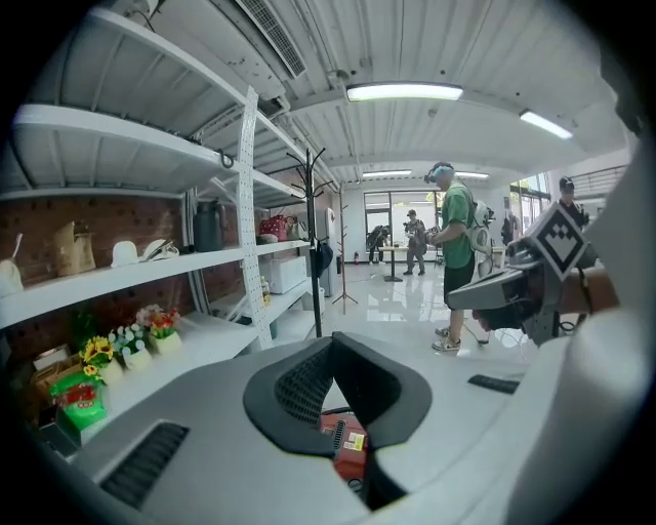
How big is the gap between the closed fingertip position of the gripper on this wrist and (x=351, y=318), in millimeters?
1959

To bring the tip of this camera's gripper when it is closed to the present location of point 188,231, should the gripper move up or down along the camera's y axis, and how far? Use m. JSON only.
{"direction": "up", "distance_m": 0.256}

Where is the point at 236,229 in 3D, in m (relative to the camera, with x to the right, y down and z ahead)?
(-0.921, -0.309, 1.364)

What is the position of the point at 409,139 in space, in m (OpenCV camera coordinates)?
(1.540, -2.365, 2.384)

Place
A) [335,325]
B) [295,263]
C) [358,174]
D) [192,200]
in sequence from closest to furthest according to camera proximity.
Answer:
[192,200] < [295,263] < [335,325] < [358,174]

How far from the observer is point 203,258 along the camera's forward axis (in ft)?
1.556

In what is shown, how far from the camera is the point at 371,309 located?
2.143 meters

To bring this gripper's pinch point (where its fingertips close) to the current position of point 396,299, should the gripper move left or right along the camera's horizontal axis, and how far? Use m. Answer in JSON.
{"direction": "right", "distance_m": 1.051}

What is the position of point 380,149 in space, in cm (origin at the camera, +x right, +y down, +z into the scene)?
(107.9, -240.6, 283.4)

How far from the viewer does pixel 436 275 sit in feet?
11.507

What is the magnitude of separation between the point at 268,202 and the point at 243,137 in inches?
34.61

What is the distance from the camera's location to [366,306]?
2.246 metres

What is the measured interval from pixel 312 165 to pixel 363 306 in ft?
6.386

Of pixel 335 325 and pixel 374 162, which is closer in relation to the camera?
pixel 335 325

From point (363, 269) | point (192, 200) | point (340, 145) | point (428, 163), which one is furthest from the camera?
point (363, 269)

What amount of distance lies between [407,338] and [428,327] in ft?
1.170

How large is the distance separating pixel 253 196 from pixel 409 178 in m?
4.874

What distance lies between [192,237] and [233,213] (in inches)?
20.96

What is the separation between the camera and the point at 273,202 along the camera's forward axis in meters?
1.487

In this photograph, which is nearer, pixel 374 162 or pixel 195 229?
pixel 195 229

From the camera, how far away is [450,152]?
8.464 feet

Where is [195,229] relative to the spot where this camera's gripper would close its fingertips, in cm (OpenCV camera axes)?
(-56.7, -18.4, 40.6)

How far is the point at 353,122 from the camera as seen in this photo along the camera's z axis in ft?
6.544

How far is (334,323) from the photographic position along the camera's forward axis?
1829 mm

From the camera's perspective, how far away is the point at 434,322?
160.7 centimetres

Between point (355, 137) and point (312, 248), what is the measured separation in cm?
263.7

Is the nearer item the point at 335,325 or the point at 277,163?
the point at 277,163
